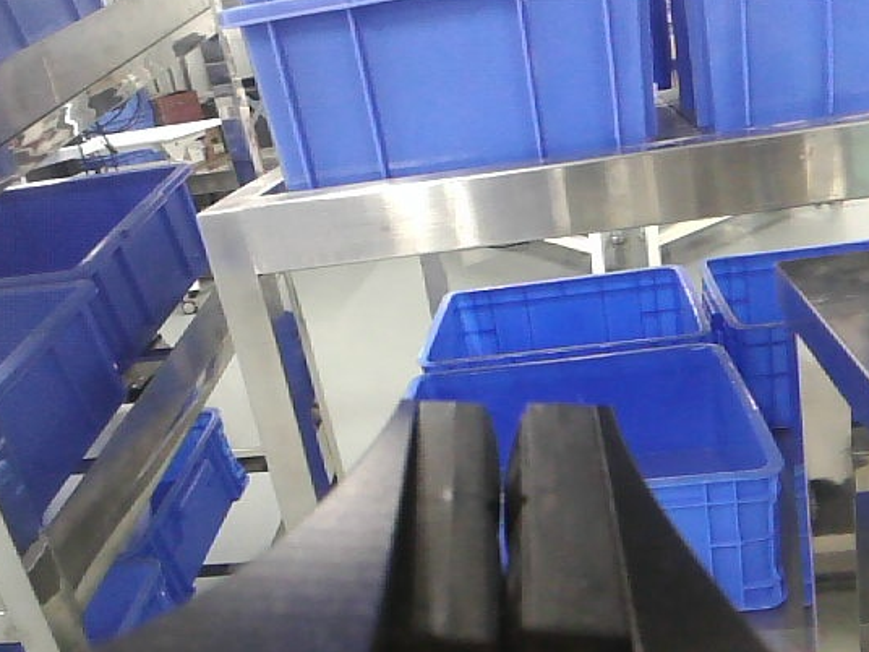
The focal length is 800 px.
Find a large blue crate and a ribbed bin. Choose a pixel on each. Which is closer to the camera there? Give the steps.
Large blue crate: at (707, 454), depth ~ 106.0 cm
Ribbed bin: at (508, 64), depth ~ 63.8 cm
Compare the depths: 63.8 < 106.0
Answer: ribbed bin
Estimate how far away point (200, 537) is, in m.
1.225
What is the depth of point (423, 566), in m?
0.087
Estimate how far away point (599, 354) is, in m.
1.098
